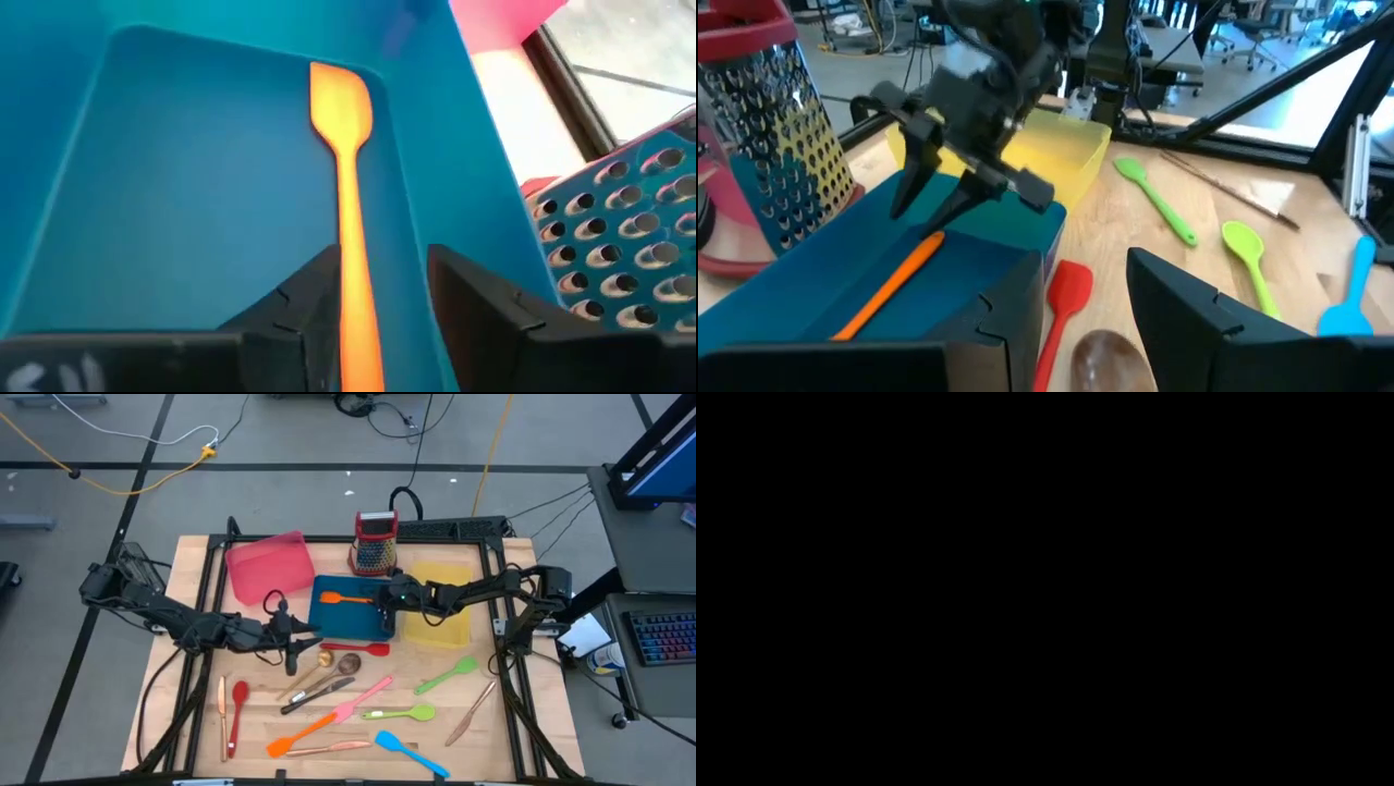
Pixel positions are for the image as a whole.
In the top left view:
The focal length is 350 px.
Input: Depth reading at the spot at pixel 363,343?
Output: 0.149 m
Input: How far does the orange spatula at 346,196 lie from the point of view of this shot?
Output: 0.183 m
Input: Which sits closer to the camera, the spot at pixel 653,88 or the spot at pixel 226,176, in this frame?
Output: the spot at pixel 226,176
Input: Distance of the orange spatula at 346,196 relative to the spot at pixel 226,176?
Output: 0.060 m
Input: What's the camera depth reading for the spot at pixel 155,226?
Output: 0.150 m
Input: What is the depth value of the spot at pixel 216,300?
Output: 0.144 m
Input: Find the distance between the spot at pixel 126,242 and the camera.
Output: 0.143 m
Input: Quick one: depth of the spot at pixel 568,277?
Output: 0.158 m
